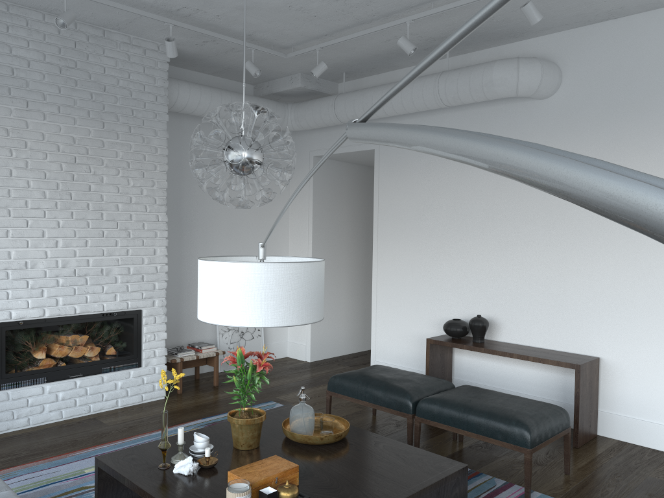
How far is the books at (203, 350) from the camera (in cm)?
583.8
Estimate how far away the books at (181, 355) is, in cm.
562.7
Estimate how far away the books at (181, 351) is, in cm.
563.3
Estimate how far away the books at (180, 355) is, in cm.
563.7
